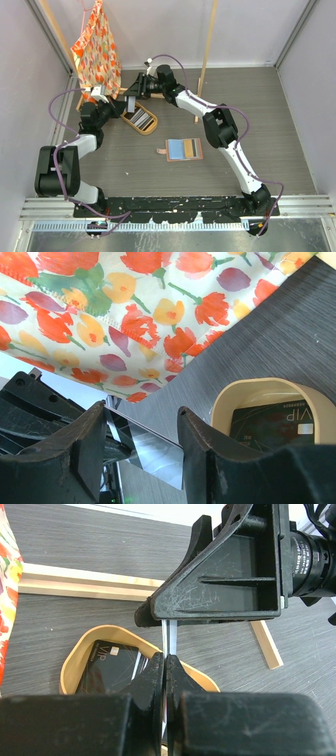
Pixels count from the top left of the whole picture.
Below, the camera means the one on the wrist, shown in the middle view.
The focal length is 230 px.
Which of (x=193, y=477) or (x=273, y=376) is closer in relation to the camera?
(x=193, y=477)

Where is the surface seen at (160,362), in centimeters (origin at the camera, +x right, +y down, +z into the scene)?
(-0.8, -1.5, 22.9)

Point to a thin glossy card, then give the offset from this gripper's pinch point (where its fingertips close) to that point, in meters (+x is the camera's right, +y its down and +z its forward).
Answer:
(154, 447), offset (0.007, 0.025, -0.003)

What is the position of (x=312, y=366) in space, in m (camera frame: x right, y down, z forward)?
(0.125, -0.010, 0.206)

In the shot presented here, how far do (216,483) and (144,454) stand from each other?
0.09 m

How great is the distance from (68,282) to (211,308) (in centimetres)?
12.4

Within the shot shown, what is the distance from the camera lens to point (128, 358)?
22.0cm

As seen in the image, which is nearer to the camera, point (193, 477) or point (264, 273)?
point (193, 477)

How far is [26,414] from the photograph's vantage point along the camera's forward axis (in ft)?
0.56

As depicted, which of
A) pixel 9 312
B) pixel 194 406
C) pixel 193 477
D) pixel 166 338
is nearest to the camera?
pixel 193 477

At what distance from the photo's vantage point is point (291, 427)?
0.19 m

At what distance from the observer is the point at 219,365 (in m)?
0.30

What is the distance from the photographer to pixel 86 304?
18.4cm

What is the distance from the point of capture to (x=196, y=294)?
20.0 cm

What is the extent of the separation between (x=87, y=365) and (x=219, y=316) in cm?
13.3

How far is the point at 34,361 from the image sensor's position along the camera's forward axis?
0.677ft

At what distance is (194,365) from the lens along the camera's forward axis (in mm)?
349
